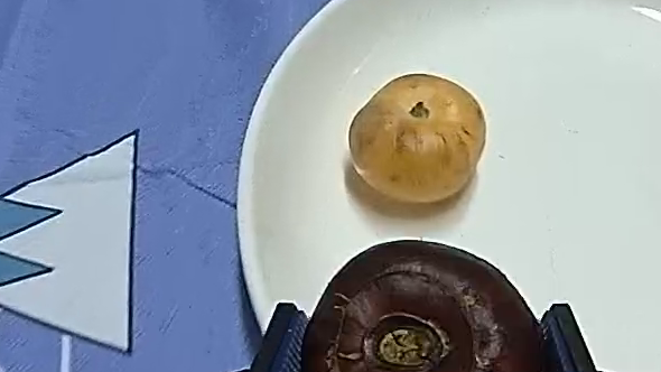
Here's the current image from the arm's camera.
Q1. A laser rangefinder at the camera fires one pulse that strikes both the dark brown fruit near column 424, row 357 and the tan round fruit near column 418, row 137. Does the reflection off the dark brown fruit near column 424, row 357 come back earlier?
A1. yes

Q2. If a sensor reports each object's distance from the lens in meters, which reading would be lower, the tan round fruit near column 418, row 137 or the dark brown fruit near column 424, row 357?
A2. the dark brown fruit

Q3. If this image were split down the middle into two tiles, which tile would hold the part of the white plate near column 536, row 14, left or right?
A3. right

